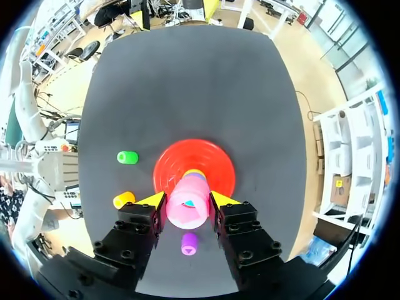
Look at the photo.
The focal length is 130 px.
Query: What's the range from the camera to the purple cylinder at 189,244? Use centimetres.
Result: Roughly 21.6 centimetres.
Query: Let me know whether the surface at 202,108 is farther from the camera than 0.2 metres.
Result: yes
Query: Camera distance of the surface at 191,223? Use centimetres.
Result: Around 8.8 centimetres.
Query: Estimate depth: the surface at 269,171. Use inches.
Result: It's about 10.6 inches away.
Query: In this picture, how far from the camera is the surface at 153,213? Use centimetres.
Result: 7.2 centimetres, roughly.
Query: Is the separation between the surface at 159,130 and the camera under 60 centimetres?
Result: yes
